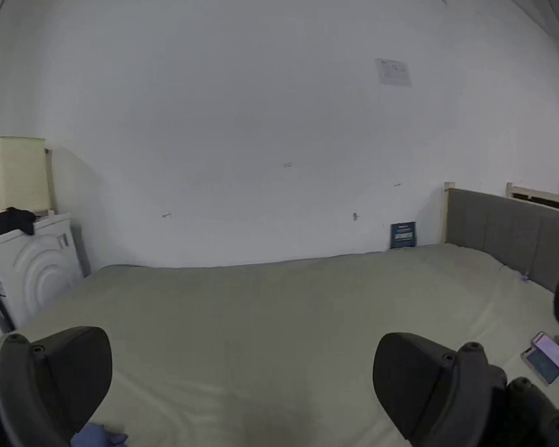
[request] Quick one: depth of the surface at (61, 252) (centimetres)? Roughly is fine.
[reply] ~86 cm.
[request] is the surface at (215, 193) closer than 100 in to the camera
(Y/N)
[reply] Y.
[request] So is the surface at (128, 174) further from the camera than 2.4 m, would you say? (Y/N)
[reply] N.
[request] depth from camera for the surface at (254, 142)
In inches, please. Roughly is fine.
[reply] ~43 in.
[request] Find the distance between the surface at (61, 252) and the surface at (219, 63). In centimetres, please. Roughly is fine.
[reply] ~130 cm.
